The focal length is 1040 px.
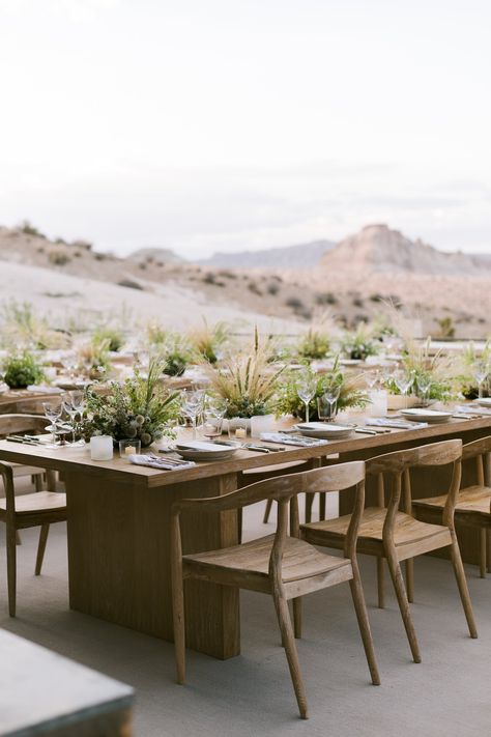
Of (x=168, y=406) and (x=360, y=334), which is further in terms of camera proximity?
(x=360, y=334)

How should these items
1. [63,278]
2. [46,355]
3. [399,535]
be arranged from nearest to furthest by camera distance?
[399,535] < [46,355] < [63,278]

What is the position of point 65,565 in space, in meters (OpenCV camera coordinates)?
(-0.91, 1.00, 5.29)

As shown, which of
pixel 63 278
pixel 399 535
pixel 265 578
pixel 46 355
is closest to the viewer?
pixel 265 578

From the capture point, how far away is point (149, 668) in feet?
12.8

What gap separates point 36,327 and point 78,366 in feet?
8.57

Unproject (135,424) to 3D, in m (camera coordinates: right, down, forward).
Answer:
(-0.45, 0.23, 4.27)

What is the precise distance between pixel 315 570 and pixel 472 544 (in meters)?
1.99

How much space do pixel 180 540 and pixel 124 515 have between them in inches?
19.0

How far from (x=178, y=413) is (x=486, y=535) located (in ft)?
5.90

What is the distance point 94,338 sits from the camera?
9.15 metres

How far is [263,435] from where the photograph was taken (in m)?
4.56

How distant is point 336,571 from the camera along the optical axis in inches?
144

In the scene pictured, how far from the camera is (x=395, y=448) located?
18.9 ft

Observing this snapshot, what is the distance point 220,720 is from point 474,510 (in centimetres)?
171

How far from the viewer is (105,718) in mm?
1334

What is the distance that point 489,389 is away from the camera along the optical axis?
616cm

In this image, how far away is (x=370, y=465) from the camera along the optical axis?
388cm

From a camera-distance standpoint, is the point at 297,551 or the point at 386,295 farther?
the point at 386,295

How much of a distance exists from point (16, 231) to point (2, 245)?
1023 millimetres

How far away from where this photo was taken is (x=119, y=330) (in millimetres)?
11953

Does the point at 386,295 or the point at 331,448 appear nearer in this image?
the point at 331,448

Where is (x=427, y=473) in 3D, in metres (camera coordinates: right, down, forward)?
(0.98, 0.56, 5.60)
